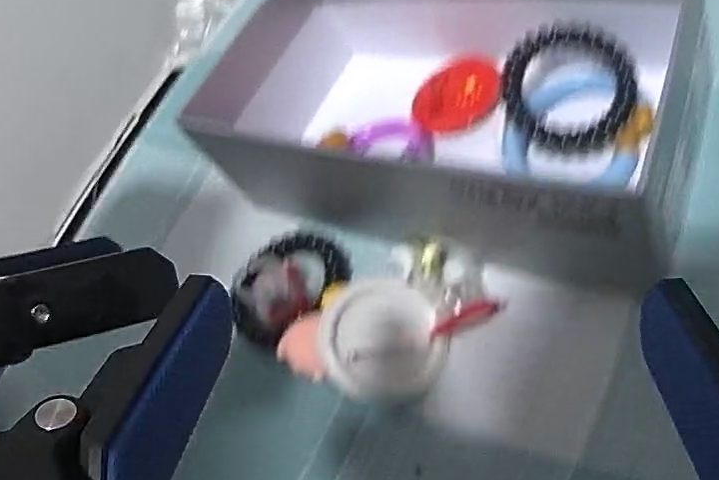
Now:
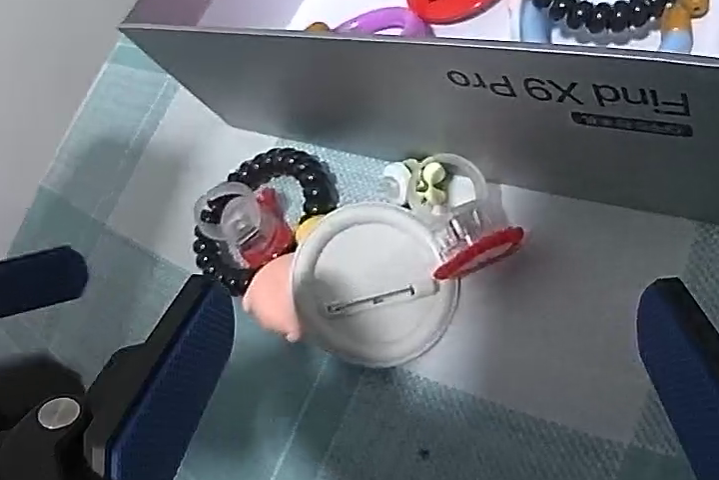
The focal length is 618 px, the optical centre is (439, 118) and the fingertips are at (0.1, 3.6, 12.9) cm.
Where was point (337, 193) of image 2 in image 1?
[351, 268]
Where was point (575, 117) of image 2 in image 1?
[539, 220]
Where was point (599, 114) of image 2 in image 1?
[556, 219]
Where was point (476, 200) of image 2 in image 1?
[464, 276]
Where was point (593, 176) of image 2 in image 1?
[555, 261]
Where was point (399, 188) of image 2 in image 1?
[404, 266]
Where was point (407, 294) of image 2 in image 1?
[408, 349]
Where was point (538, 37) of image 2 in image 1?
[516, 153]
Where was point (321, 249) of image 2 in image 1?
[340, 314]
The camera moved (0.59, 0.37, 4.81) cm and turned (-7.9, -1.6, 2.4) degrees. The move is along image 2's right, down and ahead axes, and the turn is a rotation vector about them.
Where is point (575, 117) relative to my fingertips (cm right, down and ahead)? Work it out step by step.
In image 1: (539, 220)
Lens distortion: small
With the camera's turn undone = (539, 220) rotated by (7.9, 1.6, -2.4) degrees = (558, 130)
Shift in x = 558 - 575 = -17 px
Pixels from centre = 558 - 439 = 119 px
Depth = (focal length * move right - pixels from centre * move ahead) / shift = (618 * 0.59 - 119 * 4.81) / (-17) = (364.62 - 572.39) / (-17) = -207.77 / (-17) = 12.2 cm
Right of the camera = (x - centre x) * depth / focal length = (575 - 439) * 12.2 / 618 = 2.7 cm
Down from the camera = (y - centre y) * depth / focal length = (117 - 118) * 12.2 / 618 = 0.0 cm
From the fingertips = (right, down, depth) - fingertips = (2.7, 0.0, 12.2) - (0.1, 3.6, 12.9) = (2.6, -3.6, -0.7) cm
Between the fingers? no
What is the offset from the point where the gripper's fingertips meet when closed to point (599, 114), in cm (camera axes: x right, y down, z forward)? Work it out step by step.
In image 1: (556, 219)
Lens distortion: small
With the camera's turn undone = (556, 219) rotated by (7.9, 1.6, -2.4) degrees = (575, 128)
Shift in x = 575 - 599 = -24 px
Pixels from centre = 575 - 439 = 136 px
Depth = (focal length * move right - pixels from centre * move ahead) / shift = (618 * 0.59 - 136 * 4.81) / (-24) = (364.62 - 654.16) / (-24) = -289.54 / (-24) = 12.1 cm
Right of the camera = (x - centre x) * depth / focal length = (599 - 439) * 12.1 / 618 = 3.1 cm
Down from the camera = (y - centre y) * depth / focal length = (114 - 118) * 12.1 / 618 = -0.1 cm
From the fingertips = (right, down, depth) - fingertips = (3.1, -0.1, 12.1) - (0.1, 3.6, 12.9) = (3.0, -3.7, -0.8) cm
Between the fingers? no
